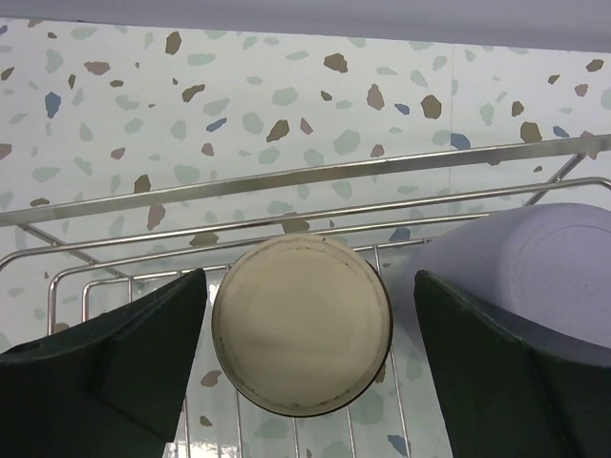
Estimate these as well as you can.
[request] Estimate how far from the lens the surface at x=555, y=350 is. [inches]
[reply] 2.8 inches
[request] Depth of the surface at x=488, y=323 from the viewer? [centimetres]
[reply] 9.0 centimetres
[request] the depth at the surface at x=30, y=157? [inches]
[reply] 10.8 inches
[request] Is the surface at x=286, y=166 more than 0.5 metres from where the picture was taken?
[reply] No
